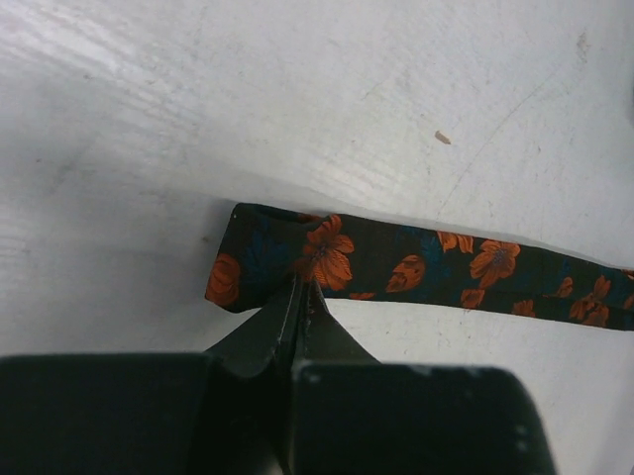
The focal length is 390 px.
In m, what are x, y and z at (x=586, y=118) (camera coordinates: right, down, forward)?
(0.185, -0.084, 0.261)

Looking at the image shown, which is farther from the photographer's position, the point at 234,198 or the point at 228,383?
the point at 234,198

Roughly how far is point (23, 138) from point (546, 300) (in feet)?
1.021

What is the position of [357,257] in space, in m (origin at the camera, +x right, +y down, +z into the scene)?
(0.019, 0.007, 0.173)

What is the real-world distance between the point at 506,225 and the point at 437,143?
0.288ft

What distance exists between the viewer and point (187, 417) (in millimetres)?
32

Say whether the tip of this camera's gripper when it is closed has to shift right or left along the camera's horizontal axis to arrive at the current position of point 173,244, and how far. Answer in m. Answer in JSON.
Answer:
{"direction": "left", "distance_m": 0.043}

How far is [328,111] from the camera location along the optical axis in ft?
0.498

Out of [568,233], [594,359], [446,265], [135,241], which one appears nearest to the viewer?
[135,241]

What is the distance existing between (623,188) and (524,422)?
385 mm

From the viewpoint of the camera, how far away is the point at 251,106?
135 millimetres

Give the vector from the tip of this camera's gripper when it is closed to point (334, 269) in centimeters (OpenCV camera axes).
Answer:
(1.3, -0.5, 1.7)

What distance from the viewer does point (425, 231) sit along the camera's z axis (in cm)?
19.6

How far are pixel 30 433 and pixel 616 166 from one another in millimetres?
387

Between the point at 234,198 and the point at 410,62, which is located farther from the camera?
the point at 410,62

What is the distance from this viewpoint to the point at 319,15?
139mm

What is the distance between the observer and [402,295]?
199 millimetres

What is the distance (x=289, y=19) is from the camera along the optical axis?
134mm

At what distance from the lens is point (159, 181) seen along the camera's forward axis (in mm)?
125

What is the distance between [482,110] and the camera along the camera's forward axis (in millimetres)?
201

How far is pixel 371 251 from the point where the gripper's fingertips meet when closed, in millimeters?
44

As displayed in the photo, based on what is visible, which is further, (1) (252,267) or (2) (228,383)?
(1) (252,267)

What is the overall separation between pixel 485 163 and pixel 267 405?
0.204 m

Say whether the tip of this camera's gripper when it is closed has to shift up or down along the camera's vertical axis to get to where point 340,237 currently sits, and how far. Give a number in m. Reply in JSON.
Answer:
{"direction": "up", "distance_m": 0.019}

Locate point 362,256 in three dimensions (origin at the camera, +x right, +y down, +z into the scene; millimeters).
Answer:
(21, 7, 175)

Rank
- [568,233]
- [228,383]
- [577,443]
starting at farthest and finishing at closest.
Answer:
[577,443] > [568,233] > [228,383]

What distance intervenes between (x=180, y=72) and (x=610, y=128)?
0.308 metres
